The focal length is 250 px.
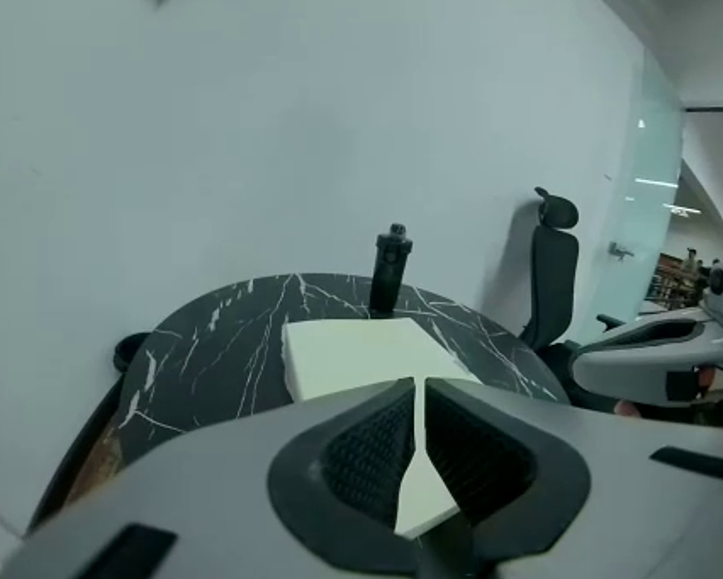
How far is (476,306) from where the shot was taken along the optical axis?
1228 millimetres

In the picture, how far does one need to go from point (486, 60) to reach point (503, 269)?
1014 millimetres

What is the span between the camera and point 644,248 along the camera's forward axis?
45.38 inches

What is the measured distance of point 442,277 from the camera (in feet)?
3.75

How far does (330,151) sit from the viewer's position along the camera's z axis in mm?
900

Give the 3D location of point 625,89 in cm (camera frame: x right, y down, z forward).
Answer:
(162.8, -126.5, 78.8)

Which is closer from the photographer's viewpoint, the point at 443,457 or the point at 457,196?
the point at 443,457

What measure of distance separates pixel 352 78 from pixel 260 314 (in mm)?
893

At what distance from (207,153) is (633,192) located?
7.961 ft

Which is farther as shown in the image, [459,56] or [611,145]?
[611,145]

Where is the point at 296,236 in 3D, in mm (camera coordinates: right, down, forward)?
(-260, -202, 1004)

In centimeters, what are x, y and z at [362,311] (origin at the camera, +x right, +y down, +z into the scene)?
(0.1, 5.5, 64.6)

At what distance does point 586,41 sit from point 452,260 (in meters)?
1.56

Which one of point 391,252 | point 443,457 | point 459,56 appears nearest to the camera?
point 443,457

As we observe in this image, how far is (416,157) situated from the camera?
92.9cm

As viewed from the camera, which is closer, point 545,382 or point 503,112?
point 545,382

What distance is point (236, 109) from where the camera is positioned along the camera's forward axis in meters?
0.81

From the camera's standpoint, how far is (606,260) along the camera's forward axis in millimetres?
1136

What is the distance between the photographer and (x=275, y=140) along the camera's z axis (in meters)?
0.87

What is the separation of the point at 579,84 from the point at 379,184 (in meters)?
1.28

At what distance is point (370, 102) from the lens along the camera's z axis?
0.84 meters

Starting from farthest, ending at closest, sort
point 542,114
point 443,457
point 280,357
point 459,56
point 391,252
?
point 542,114 → point 459,56 → point 391,252 → point 280,357 → point 443,457

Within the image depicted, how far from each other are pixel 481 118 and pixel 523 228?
58.2 cm
